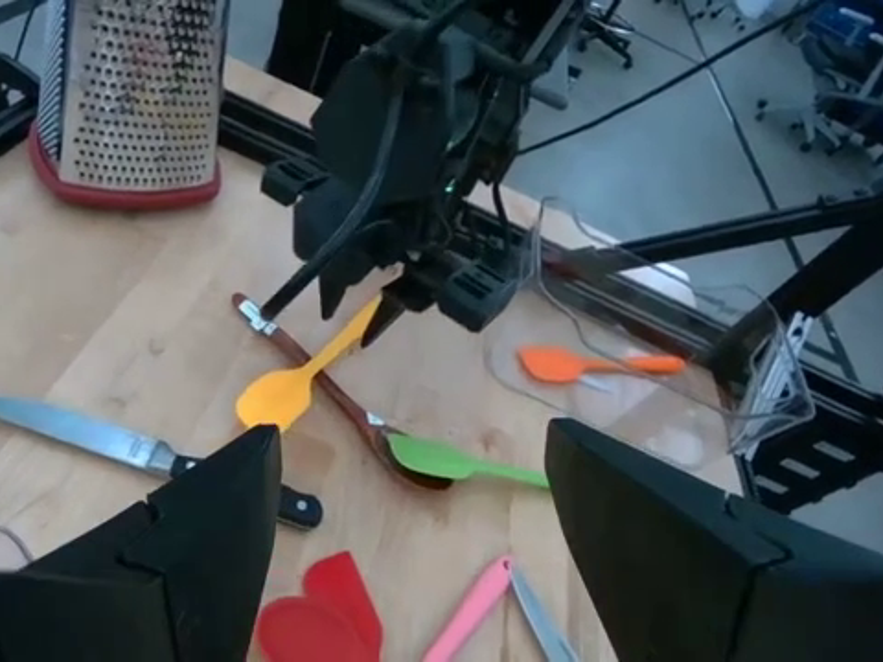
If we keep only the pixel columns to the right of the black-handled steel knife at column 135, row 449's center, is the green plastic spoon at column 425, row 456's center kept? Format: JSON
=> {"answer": "yes"}
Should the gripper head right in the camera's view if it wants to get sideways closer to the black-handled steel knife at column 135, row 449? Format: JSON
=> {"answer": "no"}
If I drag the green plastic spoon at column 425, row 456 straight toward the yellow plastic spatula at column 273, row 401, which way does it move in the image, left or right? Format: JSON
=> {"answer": "left"}
